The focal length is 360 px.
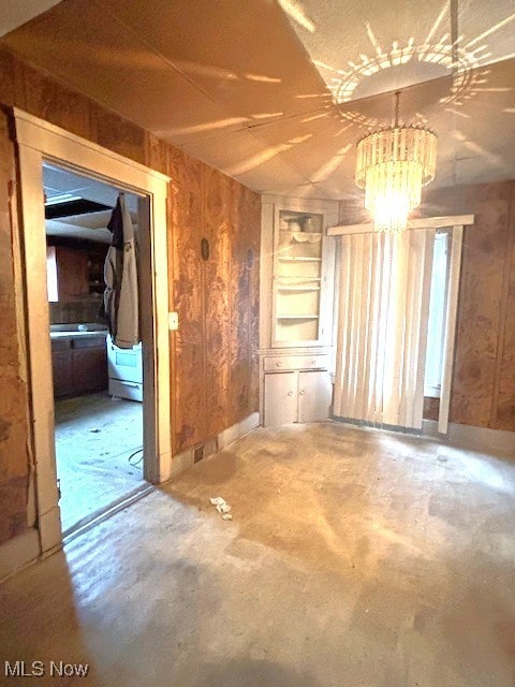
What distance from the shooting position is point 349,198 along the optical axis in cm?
360

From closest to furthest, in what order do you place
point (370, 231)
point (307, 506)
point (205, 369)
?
point (307, 506), point (205, 369), point (370, 231)

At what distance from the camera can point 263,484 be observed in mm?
2561

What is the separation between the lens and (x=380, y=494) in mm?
2447

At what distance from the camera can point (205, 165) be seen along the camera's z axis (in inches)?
108

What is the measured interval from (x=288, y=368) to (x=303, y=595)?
232cm

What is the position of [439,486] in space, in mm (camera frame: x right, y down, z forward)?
(1295, 1020, 2557)

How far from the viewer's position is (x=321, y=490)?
2.49 m

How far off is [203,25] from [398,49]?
80 centimetres

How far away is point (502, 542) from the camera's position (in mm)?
1944

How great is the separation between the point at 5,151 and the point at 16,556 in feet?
6.03

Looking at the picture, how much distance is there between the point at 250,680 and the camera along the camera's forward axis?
4.02ft

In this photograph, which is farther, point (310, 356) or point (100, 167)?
point (310, 356)

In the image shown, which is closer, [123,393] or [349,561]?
[349,561]

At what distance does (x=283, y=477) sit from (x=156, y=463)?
933 millimetres

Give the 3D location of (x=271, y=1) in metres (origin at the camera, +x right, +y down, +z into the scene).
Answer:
(0.05, -1.18, 1.24)

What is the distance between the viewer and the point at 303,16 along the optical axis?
131 cm

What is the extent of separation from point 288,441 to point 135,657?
2211 millimetres

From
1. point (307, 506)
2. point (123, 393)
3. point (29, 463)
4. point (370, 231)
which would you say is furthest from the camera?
point (123, 393)

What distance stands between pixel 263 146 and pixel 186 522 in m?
2.43

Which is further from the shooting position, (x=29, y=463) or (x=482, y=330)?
(x=482, y=330)

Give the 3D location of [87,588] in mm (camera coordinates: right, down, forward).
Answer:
(-764, 1101, 1612)

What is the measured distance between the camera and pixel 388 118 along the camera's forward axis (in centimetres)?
200
